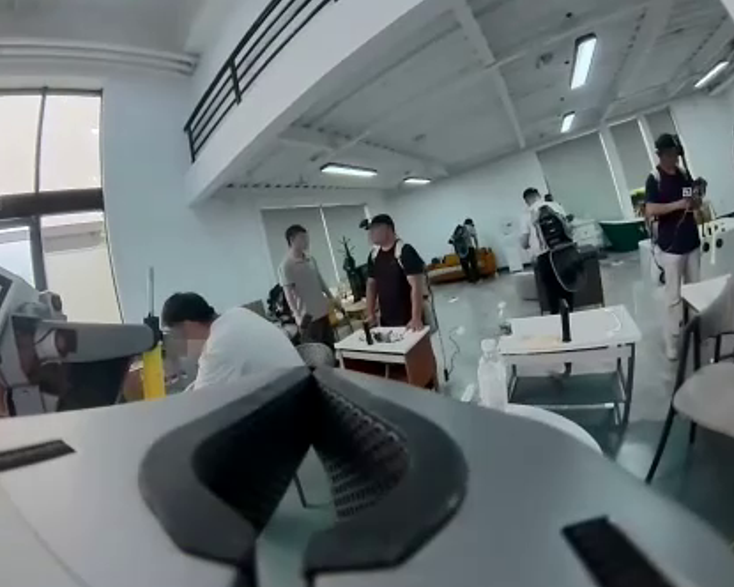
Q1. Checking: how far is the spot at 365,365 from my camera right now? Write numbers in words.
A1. Two hundred eighteen centimetres.

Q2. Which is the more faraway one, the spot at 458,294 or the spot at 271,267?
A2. The spot at 458,294.

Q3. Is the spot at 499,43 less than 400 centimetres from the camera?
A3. Yes.

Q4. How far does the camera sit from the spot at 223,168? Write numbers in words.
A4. Two hundred forty-four centimetres.

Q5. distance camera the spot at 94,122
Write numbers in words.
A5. Two hundred sixteen centimetres.

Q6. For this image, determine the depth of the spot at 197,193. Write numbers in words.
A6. Two hundred ninety-six centimetres.

